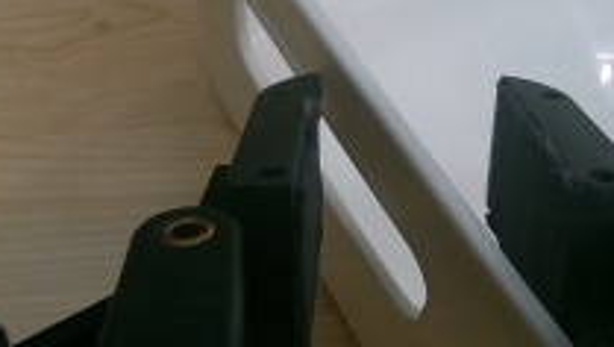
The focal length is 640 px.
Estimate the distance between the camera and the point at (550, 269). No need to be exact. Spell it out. Eight centimetres
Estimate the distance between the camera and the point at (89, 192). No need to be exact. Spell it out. Eighteen centimetres
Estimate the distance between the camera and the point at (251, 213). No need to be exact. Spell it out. Eight centimetres
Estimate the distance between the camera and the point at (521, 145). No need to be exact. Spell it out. Nine centimetres
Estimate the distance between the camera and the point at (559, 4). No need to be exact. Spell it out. Twenty-three centimetres
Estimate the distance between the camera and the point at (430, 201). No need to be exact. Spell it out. Eight centimetres
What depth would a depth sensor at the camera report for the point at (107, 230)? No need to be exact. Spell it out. Eighteen centimetres
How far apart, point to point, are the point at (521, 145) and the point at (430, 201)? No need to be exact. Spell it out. Two centimetres
